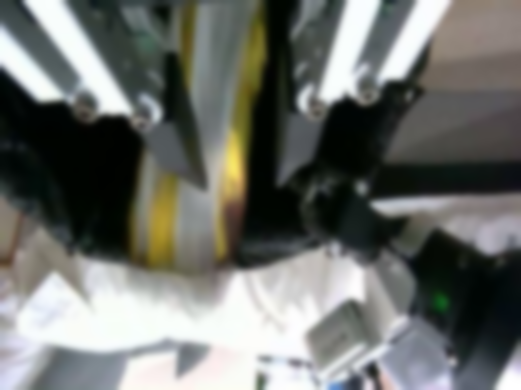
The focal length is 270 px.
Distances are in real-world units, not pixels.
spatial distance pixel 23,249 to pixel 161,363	106.4cm
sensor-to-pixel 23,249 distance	84.9cm
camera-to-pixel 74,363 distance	95.7cm
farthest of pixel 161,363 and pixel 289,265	Pixel 161,363
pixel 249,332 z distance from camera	64.9cm
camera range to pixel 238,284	64.8cm
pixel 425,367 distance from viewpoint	55.9cm
